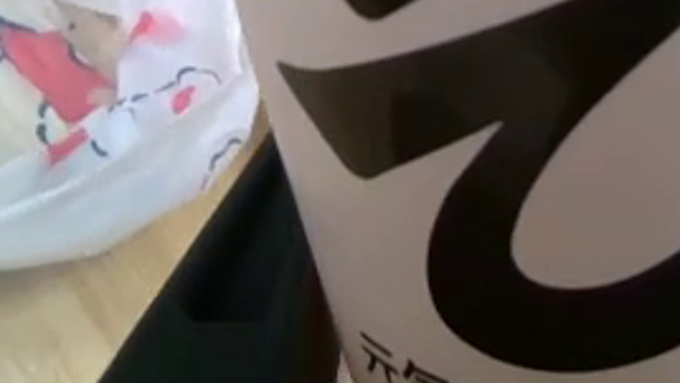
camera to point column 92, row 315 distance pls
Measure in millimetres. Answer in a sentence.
The distance between the lens and point column 92, row 315 is 286 mm.
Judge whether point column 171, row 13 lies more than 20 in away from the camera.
No
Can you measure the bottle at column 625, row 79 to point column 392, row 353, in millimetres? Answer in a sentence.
Measured point to point, the bottle at column 625, row 79 and point column 392, row 353 are 38 mm apart.
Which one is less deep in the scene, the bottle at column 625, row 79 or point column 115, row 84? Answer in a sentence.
Looking at the bottle at column 625, row 79 and point column 115, row 84, the camera sits closer to the bottle at column 625, row 79.
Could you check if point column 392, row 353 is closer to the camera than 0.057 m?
No
